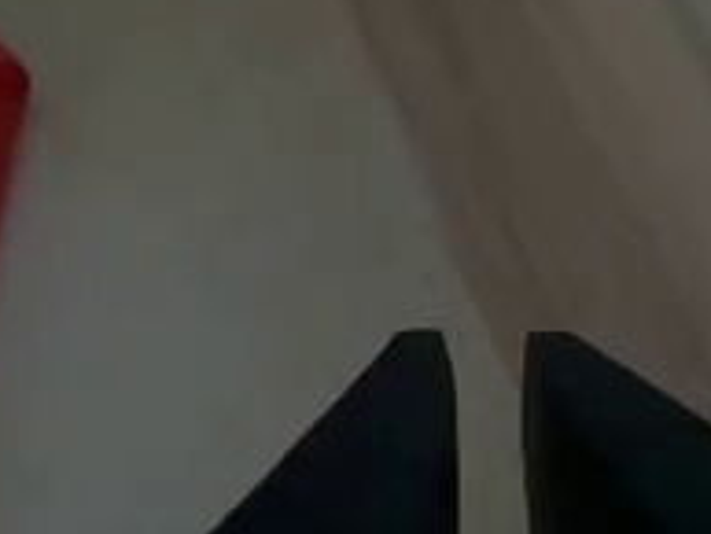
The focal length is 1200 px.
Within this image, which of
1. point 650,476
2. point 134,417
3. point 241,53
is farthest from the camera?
point 241,53

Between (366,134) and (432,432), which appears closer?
(432,432)

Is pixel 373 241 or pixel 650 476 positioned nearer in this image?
pixel 650 476

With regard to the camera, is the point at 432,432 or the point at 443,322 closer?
the point at 432,432

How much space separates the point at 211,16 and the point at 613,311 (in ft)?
0.259

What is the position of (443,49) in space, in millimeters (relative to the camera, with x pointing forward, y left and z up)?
(190, -14, 35)

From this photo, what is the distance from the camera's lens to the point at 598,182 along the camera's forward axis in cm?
18.0

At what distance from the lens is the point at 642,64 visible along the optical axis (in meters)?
0.188

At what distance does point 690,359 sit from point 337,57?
0.233 ft

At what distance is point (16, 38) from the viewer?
0.627 feet

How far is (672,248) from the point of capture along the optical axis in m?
0.176

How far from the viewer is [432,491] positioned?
75 mm

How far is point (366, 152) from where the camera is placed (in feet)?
0.598

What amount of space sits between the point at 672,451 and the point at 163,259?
0.108 meters

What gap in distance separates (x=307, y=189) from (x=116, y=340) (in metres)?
0.036

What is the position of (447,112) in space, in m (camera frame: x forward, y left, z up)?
(0.185, -0.014, 0.024)

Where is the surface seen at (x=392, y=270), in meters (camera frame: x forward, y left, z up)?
(0.175, -0.005, 0.000)

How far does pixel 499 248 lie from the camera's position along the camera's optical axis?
0.176m

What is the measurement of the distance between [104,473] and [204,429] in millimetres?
14

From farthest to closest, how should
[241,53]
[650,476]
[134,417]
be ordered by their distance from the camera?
[241,53]
[134,417]
[650,476]

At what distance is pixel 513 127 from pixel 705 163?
3.0cm

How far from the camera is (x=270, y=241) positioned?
177 millimetres

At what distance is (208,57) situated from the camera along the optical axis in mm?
189
